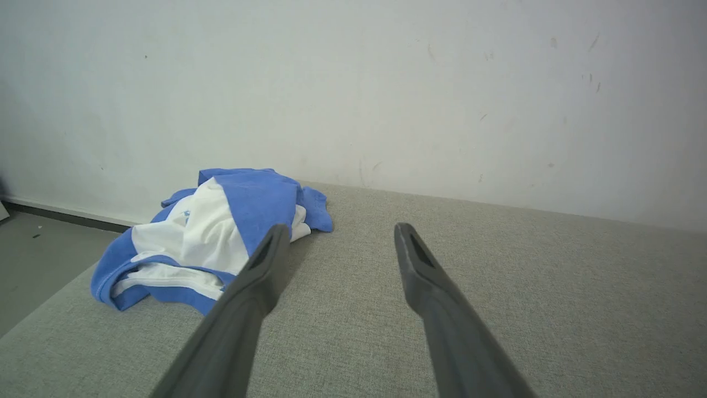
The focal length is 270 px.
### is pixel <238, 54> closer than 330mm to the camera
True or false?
false

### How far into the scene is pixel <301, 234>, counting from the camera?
In this image, the depth of pixel <301, 234> is roughly 328mm.

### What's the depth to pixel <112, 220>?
The distance from the camera to pixel <112, 220> is 956mm.

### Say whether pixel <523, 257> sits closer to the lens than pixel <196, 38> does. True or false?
true

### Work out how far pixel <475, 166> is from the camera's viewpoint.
Along the camera's viewing axis, pixel <475, 166> is 574mm out.

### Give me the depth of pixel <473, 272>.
The camera is separated from pixel <473, 272> by 296mm.

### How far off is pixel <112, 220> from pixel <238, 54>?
The actual distance between pixel <238, 54> and pixel <112, 220> is close to 825mm.

